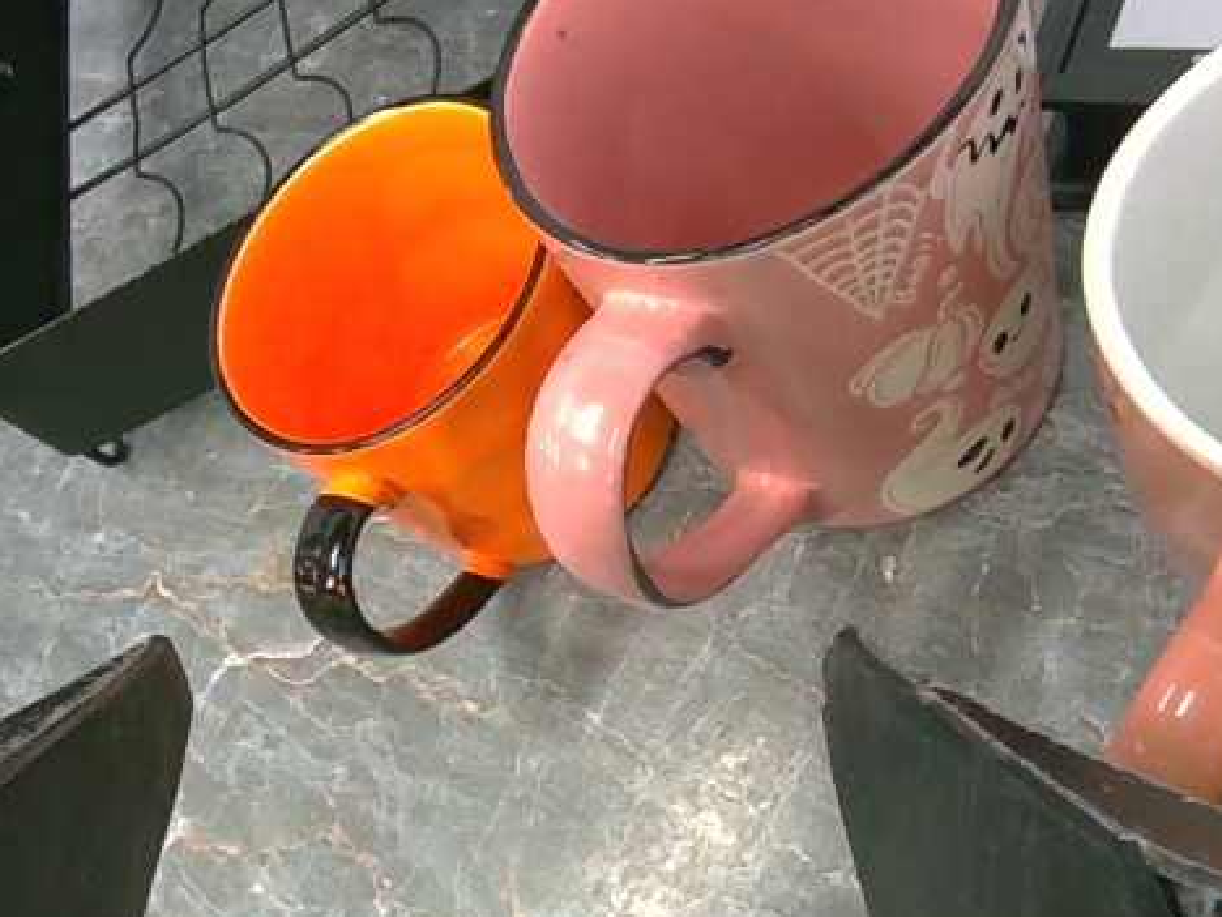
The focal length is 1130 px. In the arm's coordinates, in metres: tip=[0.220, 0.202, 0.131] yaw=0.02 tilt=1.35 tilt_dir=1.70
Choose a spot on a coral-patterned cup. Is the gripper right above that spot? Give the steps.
Coral-patterned cup: at (768, 103)
Spot straight below the gripper: (753, 824)
Offset right in the image ≈ 0.035 m
Offset up in the image ≈ 0.131 m
Image right, in the arm's axes = (cos(yaw), sin(yaw)) = (cos(0.02), sin(0.02)) = (1.000, 0.020)
Image up, in the arm's axes = (-sin(yaw), cos(yaw)) = (-0.020, 1.000)
Move = offset right × image right + offset up × image up = 0.035 × (1.000, 0.020) + 0.131 × (-0.020, 1.000) = (0.032, 0.132) m
Target = tip + move = (0.220, 0.202) + (0.032, 0.132) = (0.252, 0.334) m
Length of the move = √(0.032² + 0.132²) = 0.136 m
Lined up (within 0.02 m)? 0.136 ≥ 0.02, so no
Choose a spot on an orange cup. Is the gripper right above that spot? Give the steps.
Orange cup: at (400, 322)
Spot straight below the gripper: (753, 824)
Offset right in the image ≈ -0.070 m
Offset up in the image ≈ 0.127 m
Image right, in the arm's axes = (cos(yaw), sin(yaw)) = (cos(0.02), sin(0.02)) = (1.000, 0.020)
Image up, in the arm's axes = (-sin(yaw), cos(yaw)) = (-0.020, 1.000)
Move = offset right × image right + offset up × image up = -0.070 × (1.000, 0.020) + 0.127 × (-0.020, 1.000) = (-0.073, 0.126) m
Target = tip + move = (0.220, 0.202) + (-0.073, 0.126) = (0.147, 0.328) m
Length of the move = √((-0.073)² + 0.126²) = 0.146 m
Lined up (within 0.02 m)? 0.146 ≥ 0.02, so no
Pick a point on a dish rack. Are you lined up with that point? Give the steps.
Dish rack: at (184, 35)
Spot straight below the gripper: (753, 824)
Offset right in the image ≈ -0.192 m
Offset up in the image ≈ 0.316 m
Image right, in the arm's axes = (cos(yaw), sin(yaw)) = (cos(0.02), sin(0.02)) = (1.000, 0.020)
Image up, in the arm's axes = (-sin(yaw), cos(yaw)) = (-0.020, 1.000)
Move = offset right × image right + offset up × image up = -0.192 × (1.000, 0.020) + 0.316 × (-0.020, 1.000) = (-0.198, 0.312) m
Target = tip + move = (0.220, 0.202) + (-0.198, 0.312) = (0.022, 0.514) m
Length of the move = √((-0.198)² + 0.312²) = 0.370 m
Lined up (within 0.02 m)? 0.370 ≥ 0.02, so no
